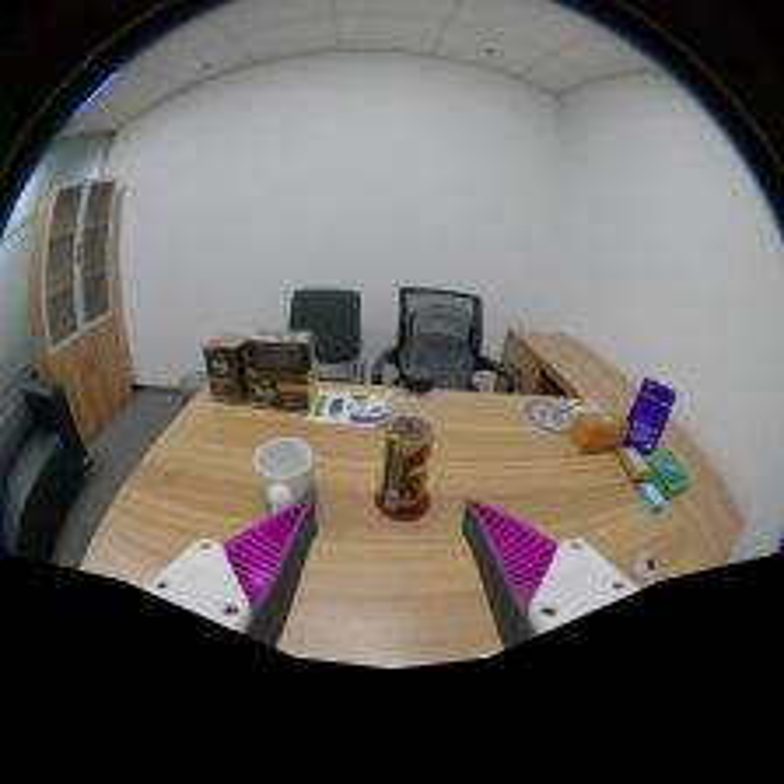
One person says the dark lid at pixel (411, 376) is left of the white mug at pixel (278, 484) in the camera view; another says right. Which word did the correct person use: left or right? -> right
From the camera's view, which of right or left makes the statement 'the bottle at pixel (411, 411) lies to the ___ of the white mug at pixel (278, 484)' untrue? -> left
